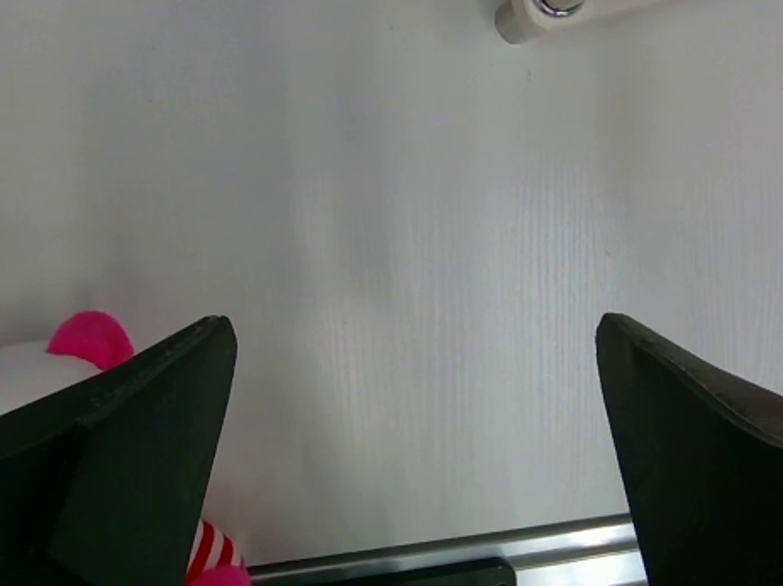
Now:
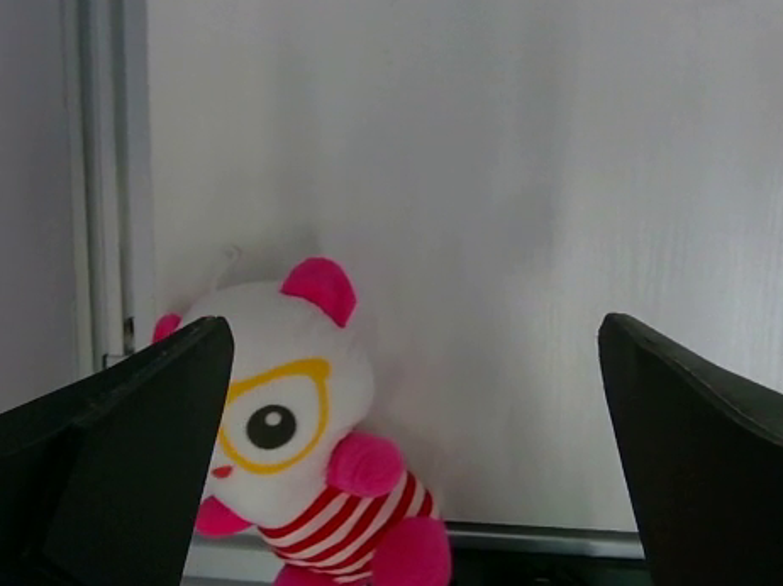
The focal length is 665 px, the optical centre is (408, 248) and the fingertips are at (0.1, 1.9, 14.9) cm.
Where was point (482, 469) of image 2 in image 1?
[281, 508]
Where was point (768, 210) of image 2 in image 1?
[518, 232]
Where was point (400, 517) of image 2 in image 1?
[199, 570]
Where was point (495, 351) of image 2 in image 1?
[286, 389]
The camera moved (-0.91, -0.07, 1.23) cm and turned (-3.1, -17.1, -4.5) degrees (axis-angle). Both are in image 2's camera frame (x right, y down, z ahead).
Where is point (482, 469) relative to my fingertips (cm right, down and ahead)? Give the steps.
Same point in image 1: (281, 508)
Lens distortion: small
Without the rotation = (281, 508) rotated by (3.1, 17.1, 4.5) degrees = (464, 461)
Parallax in x = 464 − 482 = -18 px
Pixels from centre = 464 − 408 = 56 px
Depth = (focal length × move right − pixels from centre × move ahead) ÷ parallax = (665 × (-0.91) − 56 × 1.23) ÷ (-18) = (-605.15 − 68.88) ÷ (-18) = -674.03 ÷ (-18) = 37.4 cm
Right of the camera = (x − centre x) × depth ÷ focal length = (482 − 408) × 37.4 ÷ 665 = 4.2 cm
Down from the camera = (y − centre y) × depth ÷ focal length = (469 − 248) × 37.4 ÷ 665 = 12.4 cm
Offset = (right, down, depth) − fingertips = (4.2, 12.4, 37.4) − (0.1, 1.9, 14.9) = (4.1, 10.5, 22.5) cm
Between the fingers? no
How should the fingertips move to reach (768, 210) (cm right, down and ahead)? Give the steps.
Same point in image 1: (518, 232)
Lens distortion: small, but the shift is too small to rely on once the turn is undone
Depth ≈ 34.0 cm
Right of the camera ≈ 18.6 cm
Down from the camera ≈ -1.9 cm
Offset = (right, down, depth) − fingertips = (18.6, -1.9, 34.0) − (0.1, 1.9, 14.9) = (18.5, -3.8, 19.1) cm
Between the fingers? no
